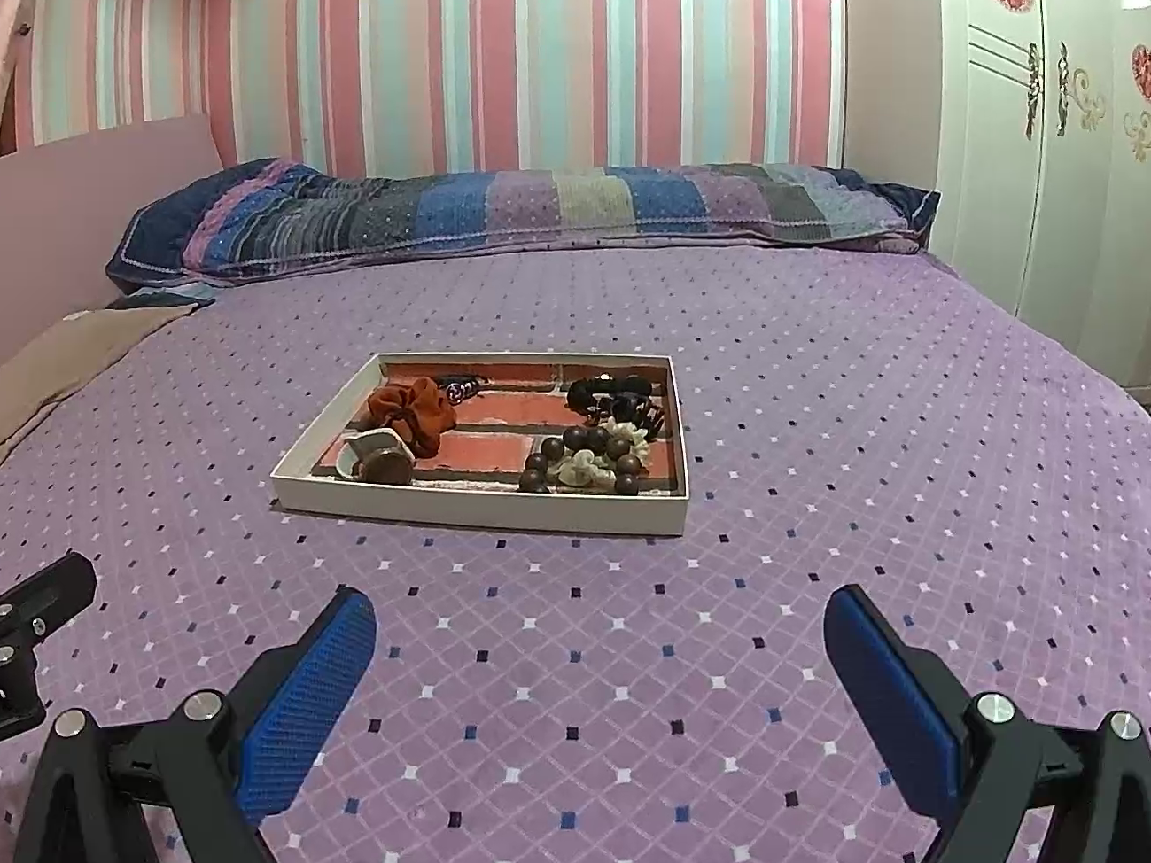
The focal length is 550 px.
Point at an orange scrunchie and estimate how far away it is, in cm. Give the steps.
Position in the image: (419, 413)
Endpoints: (396, 433), (436, 384)
Apparent size = sqrt((436 - 396)**2 + (433 - 384)**2) = 63 px
Physical size ~ 5.7 cm
Depth = focal length * physical size / apparent size = 550 * 5.7 / 63 = 49.8 cm
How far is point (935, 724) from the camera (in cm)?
6.2
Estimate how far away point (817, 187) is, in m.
1.317
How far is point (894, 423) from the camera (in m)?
0.513
